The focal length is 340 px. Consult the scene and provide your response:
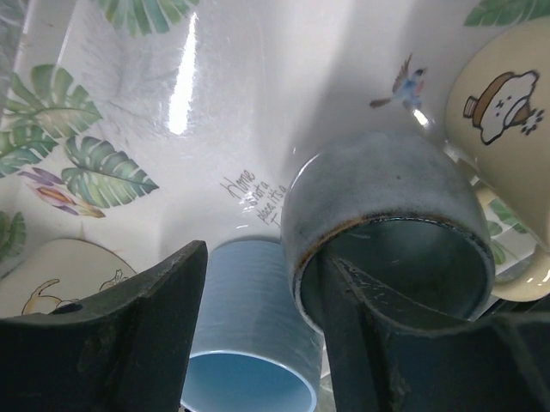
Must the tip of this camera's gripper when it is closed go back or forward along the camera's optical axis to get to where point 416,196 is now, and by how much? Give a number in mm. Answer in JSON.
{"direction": "back", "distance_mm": 28}

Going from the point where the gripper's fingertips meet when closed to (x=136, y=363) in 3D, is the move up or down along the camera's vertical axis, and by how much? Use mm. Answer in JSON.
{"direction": "down", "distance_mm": 18}

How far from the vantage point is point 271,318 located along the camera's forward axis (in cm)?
19.0

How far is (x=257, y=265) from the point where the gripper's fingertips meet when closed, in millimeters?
72

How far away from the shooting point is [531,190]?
112 millimetres

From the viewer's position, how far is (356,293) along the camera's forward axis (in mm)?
85

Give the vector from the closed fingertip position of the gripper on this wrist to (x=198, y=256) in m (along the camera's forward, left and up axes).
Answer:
(-0.013, 0.032, -0.001)

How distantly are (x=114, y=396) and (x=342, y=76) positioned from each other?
0.168 m

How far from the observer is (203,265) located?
0.147 meters

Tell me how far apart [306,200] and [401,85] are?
0.086 metres

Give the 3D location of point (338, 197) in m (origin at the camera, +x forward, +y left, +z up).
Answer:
(0.132, -0.025, 0.004)

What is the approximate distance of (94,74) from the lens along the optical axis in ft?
0.629

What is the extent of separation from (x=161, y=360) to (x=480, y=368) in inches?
3.30

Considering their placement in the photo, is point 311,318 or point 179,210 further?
point 179,210

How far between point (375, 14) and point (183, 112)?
0.377 ft

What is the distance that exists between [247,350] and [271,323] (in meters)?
0.022

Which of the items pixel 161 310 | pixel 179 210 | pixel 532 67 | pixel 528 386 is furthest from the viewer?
pixel 179 210

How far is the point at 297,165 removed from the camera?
0.679 feet

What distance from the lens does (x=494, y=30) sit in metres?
0.159

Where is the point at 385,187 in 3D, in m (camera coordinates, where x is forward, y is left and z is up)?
(0.126, -0.042, 0.008)

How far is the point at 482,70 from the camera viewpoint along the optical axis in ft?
0.498

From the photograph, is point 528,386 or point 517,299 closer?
point 528,386

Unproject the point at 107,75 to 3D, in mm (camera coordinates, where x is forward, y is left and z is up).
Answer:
(191, 95, 76)

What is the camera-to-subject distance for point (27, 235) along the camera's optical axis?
27.3 centimetres

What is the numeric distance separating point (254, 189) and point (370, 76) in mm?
96

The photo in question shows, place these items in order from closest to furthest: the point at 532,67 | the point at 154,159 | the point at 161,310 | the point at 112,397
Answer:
1. the point at 112,397
2. the point at 161,310
3. the point at 532,67
4. the point at 154,159

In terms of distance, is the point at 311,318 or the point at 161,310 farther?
the point at 311,318
